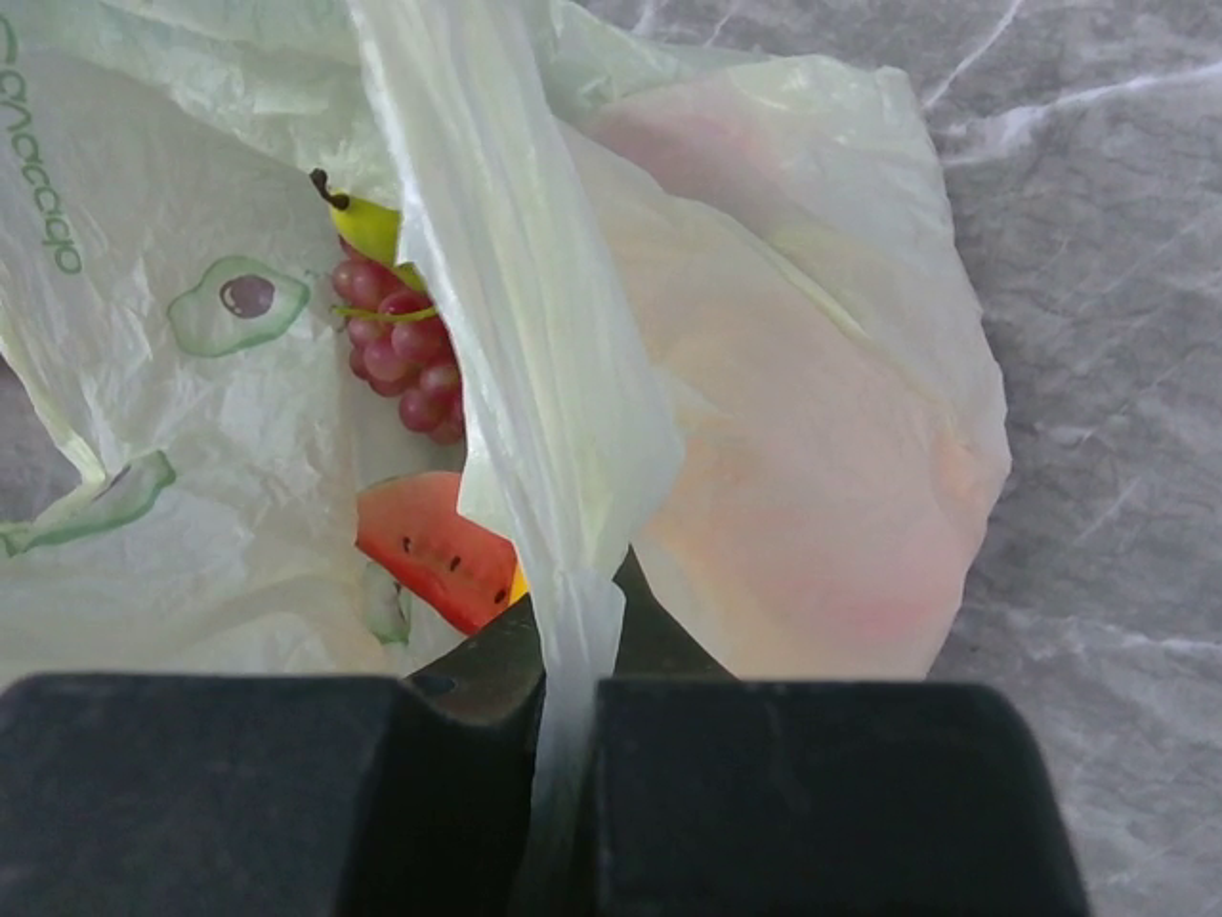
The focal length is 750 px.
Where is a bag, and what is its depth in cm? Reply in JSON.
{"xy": [680, 249], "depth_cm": 24.8}
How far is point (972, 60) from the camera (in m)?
0.250
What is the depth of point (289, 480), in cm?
26.7
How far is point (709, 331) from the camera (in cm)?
24.5
